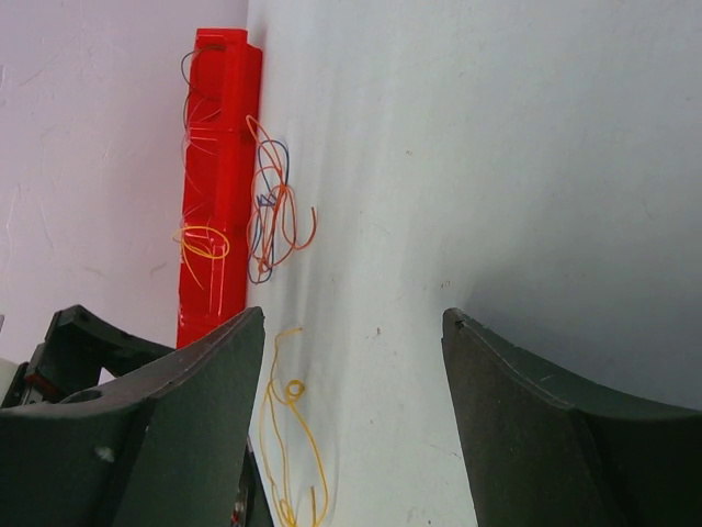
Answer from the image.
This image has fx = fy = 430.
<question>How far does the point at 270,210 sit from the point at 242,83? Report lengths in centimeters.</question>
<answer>18.5 cm</answer>
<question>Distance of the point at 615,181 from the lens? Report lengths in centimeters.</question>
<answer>10.2 cm</answer>
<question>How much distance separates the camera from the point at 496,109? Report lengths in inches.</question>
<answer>5.6 in</answer>
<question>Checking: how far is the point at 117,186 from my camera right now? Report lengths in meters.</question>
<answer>0.697 m</answer>
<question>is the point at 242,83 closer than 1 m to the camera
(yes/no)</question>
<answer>yes</answer>
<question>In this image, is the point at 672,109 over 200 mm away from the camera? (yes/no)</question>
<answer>no</answer>
